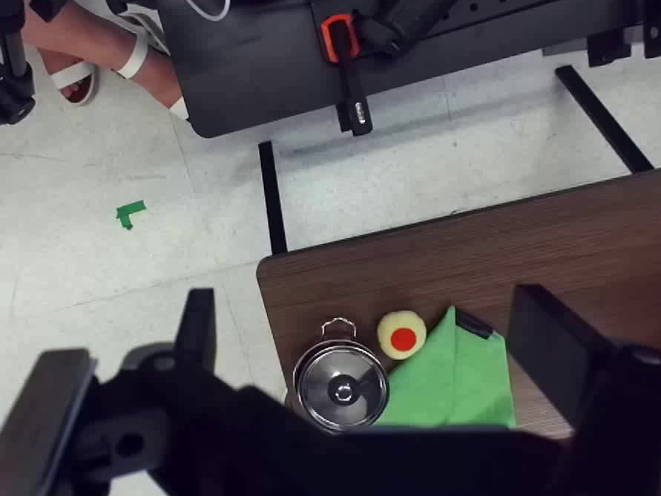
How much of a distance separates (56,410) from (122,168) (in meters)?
1.295

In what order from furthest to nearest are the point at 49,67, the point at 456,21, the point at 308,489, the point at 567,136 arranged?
the point at 567,136 → the point at 49,67 → the point at 456,21 → the point at 308,489

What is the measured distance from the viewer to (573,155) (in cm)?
131.8

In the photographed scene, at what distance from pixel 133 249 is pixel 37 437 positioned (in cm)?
133.4

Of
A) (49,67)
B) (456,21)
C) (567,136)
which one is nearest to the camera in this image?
(456,21)

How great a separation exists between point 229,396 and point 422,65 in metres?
0.592

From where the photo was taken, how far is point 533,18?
611mm

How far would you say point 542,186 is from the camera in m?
1.337

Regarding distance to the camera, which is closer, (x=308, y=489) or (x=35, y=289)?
(x=308, y=489)

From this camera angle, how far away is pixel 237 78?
2.077ft

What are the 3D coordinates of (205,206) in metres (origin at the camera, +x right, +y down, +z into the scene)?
(-0.310, -0.104, 1.321)

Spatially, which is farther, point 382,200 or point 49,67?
point 382,200

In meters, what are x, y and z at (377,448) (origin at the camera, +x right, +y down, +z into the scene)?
(0.007, 0.031, 0.086)

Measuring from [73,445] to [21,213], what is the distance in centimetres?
142.5

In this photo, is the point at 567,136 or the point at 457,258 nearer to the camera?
the point at 457,258

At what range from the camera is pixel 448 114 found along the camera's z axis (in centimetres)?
128.1

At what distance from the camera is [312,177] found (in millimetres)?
1314

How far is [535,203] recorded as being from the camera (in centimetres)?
59.5

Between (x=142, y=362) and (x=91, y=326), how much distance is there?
142.4 centimetres

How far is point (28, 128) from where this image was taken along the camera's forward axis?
1245mm

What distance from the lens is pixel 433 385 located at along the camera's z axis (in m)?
0.642

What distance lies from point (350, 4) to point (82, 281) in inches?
42.28

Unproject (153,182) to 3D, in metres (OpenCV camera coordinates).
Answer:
(-0.435, -0.161, 1.297)
